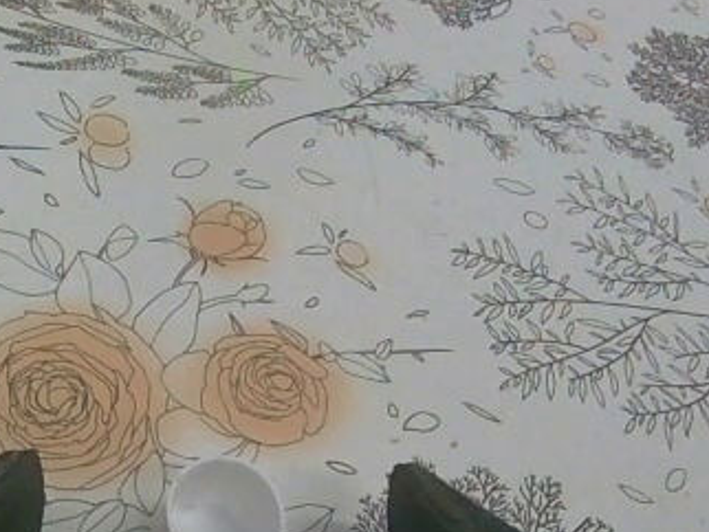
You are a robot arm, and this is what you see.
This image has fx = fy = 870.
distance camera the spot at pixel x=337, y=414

From where the picture was taken, the spot at pixel x=337, y=414 is about 0.175 meters away.

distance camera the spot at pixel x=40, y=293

From where the picture was taken, the spot at pixel x=40, y=293 is about 0.168 meters away.

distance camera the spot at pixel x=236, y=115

From where the picture was taken, the spot at pixel x=236, y=115 is about 0.219 meters away.

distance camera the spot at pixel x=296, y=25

From where the picture was taken, the spot at pixel x=296, y=25 is about 0.248 meters away.

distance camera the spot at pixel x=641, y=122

From where the picture was taken, the spot at pixel x=641, y=122 is about 0.276 meters away.

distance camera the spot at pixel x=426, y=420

From where the picture was taken, the spot at pixel x=426, y=420 is about 0.182 meters away.

